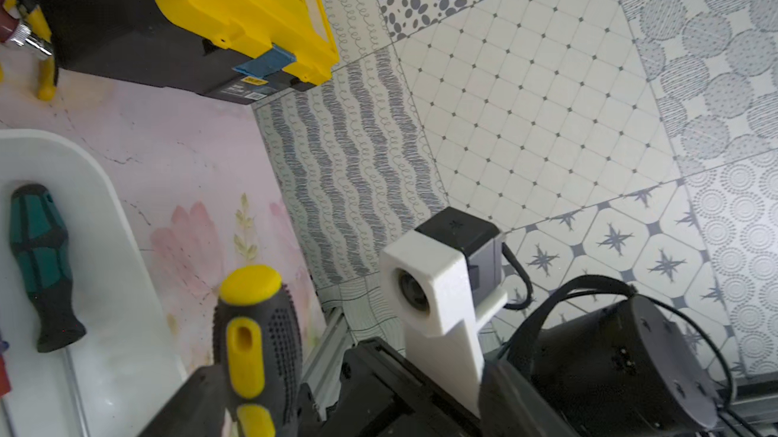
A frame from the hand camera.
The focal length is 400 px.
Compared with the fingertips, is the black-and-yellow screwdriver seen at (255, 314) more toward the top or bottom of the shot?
top
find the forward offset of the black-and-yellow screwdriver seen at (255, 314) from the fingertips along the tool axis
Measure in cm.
about 1.8 cm
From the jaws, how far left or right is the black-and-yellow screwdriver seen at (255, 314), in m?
left: 0.027 m
